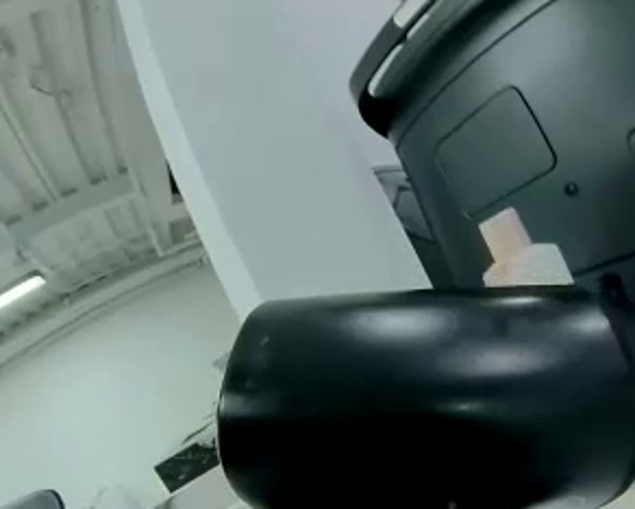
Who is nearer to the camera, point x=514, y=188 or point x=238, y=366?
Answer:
point x=238, y=366
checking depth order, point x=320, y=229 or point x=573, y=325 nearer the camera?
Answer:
point x=573, y=325
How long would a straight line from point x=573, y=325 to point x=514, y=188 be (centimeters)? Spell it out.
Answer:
thirty-nine centimetres
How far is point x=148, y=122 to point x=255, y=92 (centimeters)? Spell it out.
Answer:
two hundred centimetres
